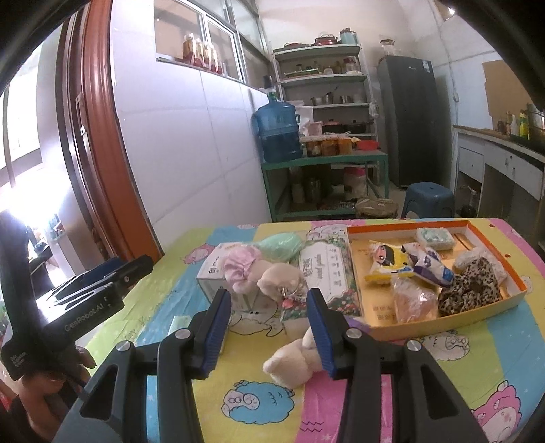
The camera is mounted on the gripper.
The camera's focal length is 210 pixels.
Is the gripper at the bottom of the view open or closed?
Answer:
It's open
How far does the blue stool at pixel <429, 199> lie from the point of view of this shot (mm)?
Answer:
844
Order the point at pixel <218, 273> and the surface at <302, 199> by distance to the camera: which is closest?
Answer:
point at pixel <218, 273>
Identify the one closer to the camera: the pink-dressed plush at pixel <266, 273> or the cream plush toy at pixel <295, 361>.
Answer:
cream plush toy
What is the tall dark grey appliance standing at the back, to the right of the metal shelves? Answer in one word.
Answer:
Refrigerator
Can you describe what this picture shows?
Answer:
A black gripper reaches over a colourful cartoon-patterned surface holding plush toys and an orange-rimmed tray of packaged items, with another robot arm at the left and kitchen shelves, a blue water bottle and a refrigerator behind.
